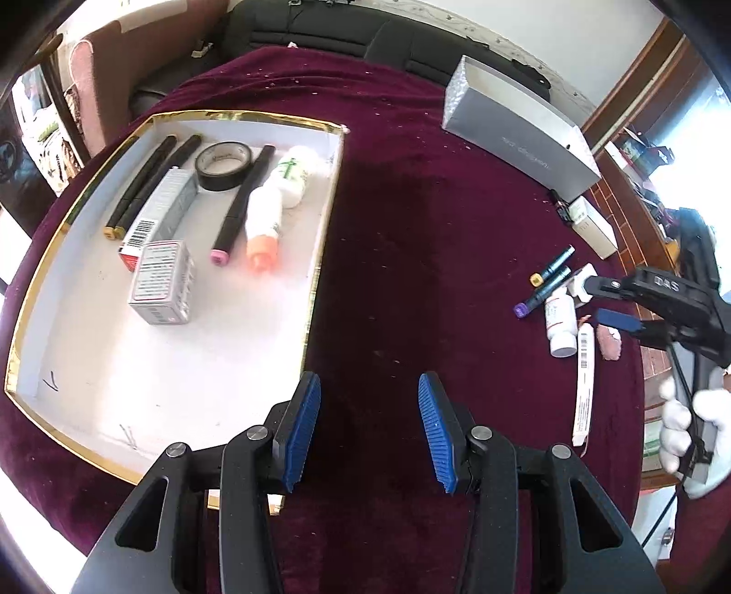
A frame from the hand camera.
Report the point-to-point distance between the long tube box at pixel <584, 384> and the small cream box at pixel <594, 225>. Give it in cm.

30.6 cm

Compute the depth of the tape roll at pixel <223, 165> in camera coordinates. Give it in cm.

21.9 cm

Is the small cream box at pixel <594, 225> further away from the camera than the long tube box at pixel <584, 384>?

yep

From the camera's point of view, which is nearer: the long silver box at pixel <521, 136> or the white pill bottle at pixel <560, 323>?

the white pill bottle

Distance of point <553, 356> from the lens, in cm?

24.3 cm

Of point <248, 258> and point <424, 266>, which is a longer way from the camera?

point <424, 266>

